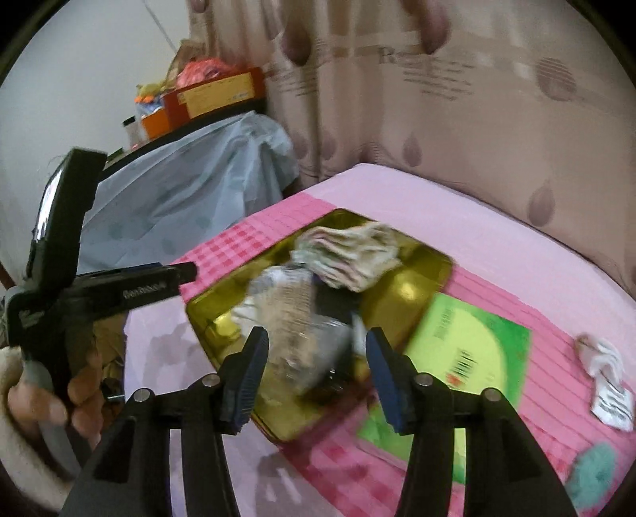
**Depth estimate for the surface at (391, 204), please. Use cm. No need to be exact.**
About 41 centimetres from the camera.

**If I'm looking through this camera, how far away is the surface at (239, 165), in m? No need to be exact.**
Around 0.73 metres.

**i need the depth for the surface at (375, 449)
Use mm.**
Around 118 millimetres.

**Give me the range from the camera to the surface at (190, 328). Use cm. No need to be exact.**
26 centimetres, roughly.

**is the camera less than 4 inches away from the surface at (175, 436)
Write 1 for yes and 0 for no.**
0

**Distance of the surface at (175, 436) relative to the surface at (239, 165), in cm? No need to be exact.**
Looks like 77 centimetres.

